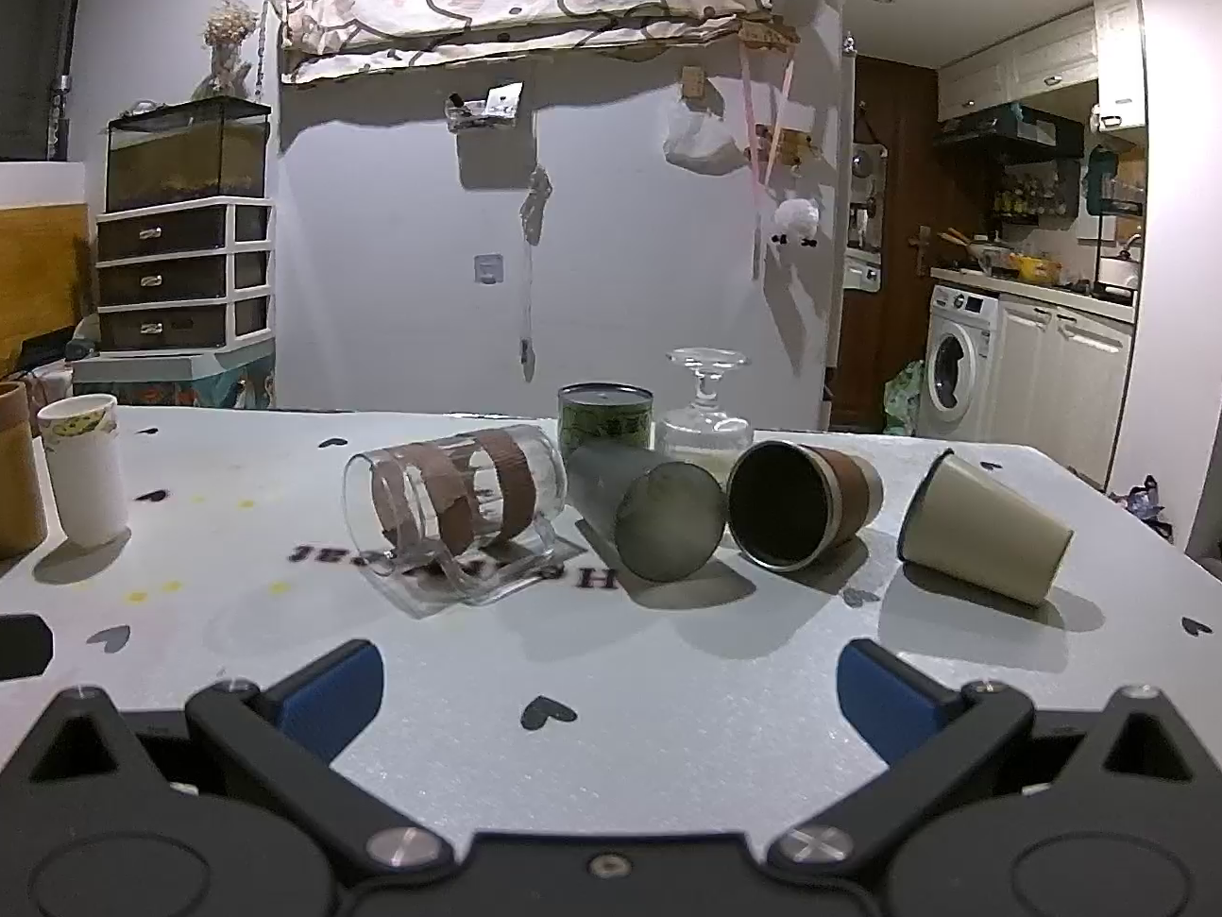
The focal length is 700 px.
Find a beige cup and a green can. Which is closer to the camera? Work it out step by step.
Beige cup: pixel (970, 525), depth ≈ 38.5 cm
Green can: pixel (592, 410), depth ≈ 49.8 cm
Comparison: 38.5 < 49.8
Closer to the camera: beige cup
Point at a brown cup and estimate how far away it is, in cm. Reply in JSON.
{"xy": [21, 508], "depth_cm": 36.9}
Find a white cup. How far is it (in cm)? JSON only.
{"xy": [78, 432], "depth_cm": 36.4}
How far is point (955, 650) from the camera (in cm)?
34.3
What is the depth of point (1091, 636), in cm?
34.5
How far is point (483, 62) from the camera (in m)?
1.12
